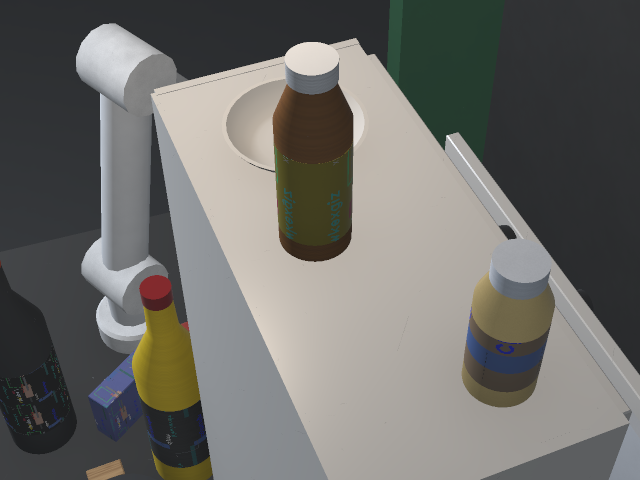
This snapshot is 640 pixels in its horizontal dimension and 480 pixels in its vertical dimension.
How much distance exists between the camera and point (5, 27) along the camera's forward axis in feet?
10.31

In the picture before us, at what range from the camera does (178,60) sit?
9.926ft

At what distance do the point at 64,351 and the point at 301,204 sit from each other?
767mm

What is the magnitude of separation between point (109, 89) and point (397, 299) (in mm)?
526

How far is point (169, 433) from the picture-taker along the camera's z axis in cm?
110.2

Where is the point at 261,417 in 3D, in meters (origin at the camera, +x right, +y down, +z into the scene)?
(-0.040, 0.121, 0.718)

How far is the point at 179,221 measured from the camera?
2.725 ft

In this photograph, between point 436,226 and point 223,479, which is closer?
point 436,226

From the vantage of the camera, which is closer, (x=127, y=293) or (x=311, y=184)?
(x=311, y=184)

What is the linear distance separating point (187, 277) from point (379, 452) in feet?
1.17

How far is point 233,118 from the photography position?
736 mm

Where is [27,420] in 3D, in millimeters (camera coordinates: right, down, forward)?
(-323, 199, 1160)

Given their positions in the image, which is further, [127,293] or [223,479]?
[127,293]

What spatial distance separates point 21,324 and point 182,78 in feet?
1.11

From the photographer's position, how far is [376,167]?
72.3 cm

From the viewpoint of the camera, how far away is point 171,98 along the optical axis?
0.78 metres

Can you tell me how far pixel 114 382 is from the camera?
1.19 metres
